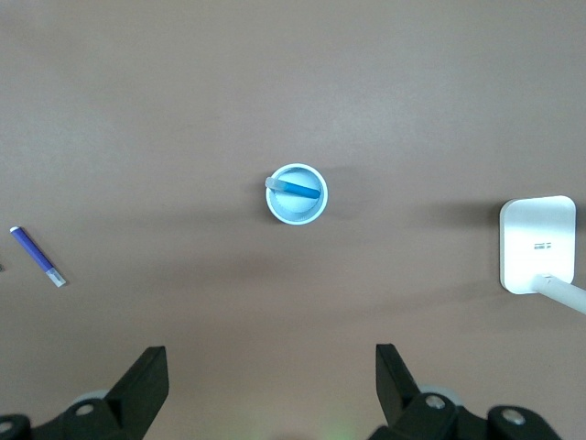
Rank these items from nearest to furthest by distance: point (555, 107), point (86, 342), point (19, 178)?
1. point (555, 107)
2. point (19, 178)
3. point (86, 342)

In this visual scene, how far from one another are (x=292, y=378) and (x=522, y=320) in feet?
1.45

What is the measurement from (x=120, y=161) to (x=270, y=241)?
0.971ft

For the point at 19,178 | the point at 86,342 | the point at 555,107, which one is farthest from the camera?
the point at 86,342

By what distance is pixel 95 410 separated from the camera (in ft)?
0.34

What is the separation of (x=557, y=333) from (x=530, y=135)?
14.47 inches

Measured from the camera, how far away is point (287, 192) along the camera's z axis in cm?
55.5

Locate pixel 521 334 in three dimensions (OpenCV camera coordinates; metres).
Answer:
(0.420, 0.209, 0.651)

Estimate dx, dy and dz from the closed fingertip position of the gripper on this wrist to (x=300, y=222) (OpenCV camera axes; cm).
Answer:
(1.9, -5.8, 36.2)

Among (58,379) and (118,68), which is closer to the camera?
(118,68)

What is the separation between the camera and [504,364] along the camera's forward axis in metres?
0.66

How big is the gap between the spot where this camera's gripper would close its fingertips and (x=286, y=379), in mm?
572

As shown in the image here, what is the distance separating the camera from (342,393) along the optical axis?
2.242ft

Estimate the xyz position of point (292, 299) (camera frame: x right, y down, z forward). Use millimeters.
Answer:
(-5, 143, 651)

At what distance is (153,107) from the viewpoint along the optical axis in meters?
0.59

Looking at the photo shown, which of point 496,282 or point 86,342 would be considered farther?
point 86,342

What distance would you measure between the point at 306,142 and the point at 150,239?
327 mm

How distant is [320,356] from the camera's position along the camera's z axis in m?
0.67

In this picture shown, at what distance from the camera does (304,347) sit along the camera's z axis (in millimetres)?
668

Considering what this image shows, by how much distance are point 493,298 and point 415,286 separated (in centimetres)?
14.6

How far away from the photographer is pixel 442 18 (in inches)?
21.97

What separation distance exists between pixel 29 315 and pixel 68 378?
5.66 inches

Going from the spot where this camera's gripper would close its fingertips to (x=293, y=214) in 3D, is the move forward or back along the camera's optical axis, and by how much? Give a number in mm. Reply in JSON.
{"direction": "forward", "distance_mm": 424}

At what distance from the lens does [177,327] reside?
0.67 meters

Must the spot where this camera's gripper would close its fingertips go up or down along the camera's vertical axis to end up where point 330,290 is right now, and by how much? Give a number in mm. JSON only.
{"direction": "down", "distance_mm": 65}

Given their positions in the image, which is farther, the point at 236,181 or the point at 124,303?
the point at 124,303

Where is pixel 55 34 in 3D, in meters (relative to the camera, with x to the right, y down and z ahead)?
(-0.395, -0.308, 0.578)
